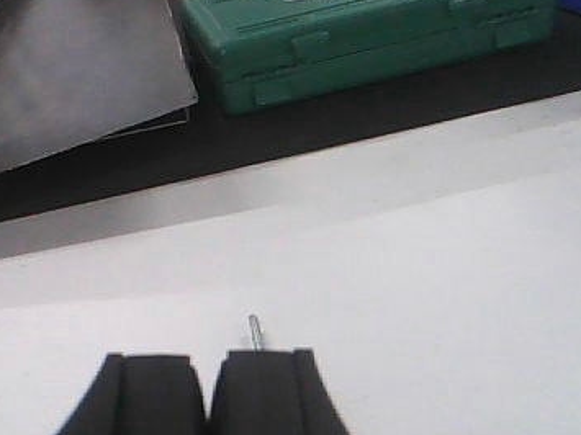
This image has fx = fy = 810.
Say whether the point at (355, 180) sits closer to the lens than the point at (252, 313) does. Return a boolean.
false

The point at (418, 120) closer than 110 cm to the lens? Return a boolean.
true

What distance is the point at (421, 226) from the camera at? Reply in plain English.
Depth: 61.8 cm.

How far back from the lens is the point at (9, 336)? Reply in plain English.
Roughly 56.1 cm from the viewpoint.

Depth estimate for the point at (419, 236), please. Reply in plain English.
Around 60.5 cm.

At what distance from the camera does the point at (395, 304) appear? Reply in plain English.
Around 52.8 cm.

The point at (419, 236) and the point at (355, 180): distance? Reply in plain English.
approx 11.9 cm

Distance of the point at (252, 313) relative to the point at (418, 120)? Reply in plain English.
33.4 cm or so.

